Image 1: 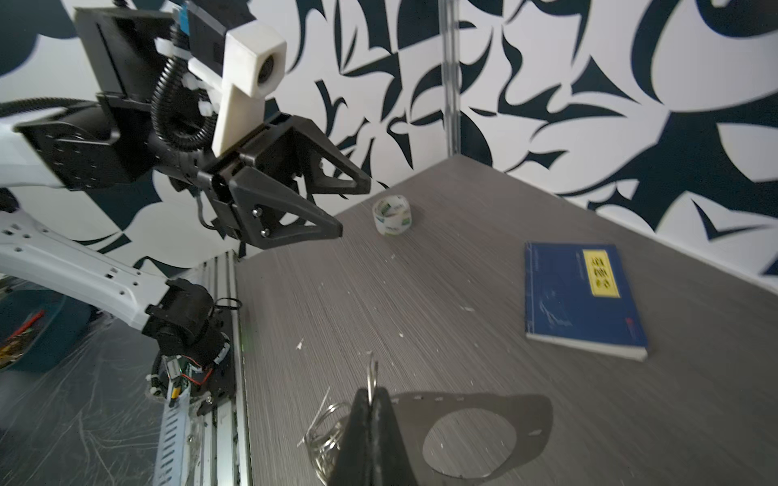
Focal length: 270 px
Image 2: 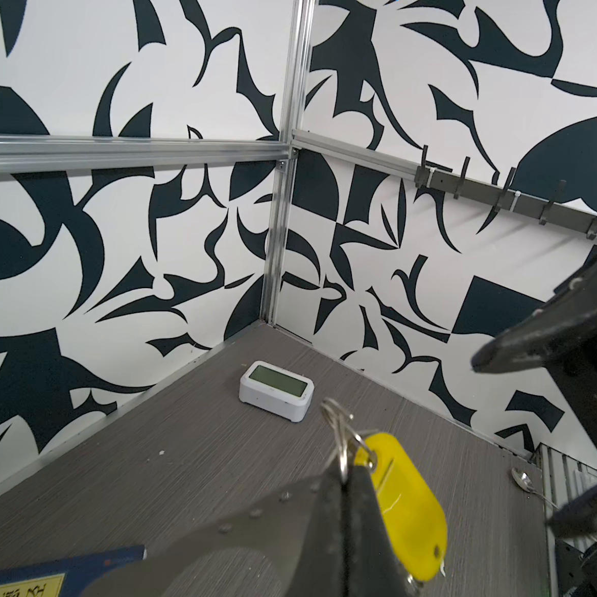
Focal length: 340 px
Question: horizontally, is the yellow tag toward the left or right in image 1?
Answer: right

